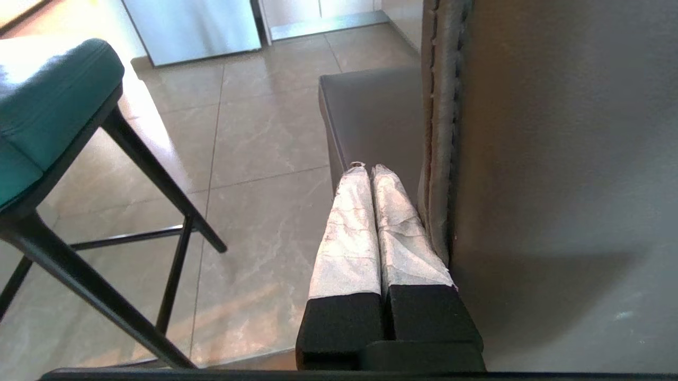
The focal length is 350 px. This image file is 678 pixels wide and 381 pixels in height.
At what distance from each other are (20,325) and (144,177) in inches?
23.07

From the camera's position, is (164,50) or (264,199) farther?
(164,50)

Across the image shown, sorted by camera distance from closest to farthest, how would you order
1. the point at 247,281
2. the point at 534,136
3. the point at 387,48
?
the point at 534,136
the point at 247,281
the point at 387,48

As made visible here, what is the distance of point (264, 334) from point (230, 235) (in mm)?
354

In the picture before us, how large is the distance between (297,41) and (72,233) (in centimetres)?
160.5

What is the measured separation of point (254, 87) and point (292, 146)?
58.4 centimetres

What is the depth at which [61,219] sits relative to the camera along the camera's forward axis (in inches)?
45.54

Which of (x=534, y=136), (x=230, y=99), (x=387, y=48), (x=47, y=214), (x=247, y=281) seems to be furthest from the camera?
(x=387, y=48)

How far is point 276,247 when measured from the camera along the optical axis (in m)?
1.01

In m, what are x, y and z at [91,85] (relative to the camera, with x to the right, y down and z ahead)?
(-0.371, -0.161, 0.500)

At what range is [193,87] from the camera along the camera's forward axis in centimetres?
180.2

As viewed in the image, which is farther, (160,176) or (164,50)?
(164,50)

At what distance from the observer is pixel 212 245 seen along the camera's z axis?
3.170 ft

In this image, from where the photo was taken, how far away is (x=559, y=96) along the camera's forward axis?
0.07 m

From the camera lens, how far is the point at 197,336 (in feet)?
2.73

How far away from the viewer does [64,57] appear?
0.50 metres

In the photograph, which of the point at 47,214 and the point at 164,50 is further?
the point at 164,50

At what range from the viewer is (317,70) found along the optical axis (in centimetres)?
183.4

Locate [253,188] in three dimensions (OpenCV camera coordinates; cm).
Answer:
(-31.2, -2.3, 121.0)

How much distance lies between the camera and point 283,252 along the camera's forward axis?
997mm

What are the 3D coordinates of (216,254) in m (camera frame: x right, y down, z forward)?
(-0.372, 0.178, 1.008)

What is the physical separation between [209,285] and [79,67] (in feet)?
2.02

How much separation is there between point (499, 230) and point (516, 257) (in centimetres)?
1.0
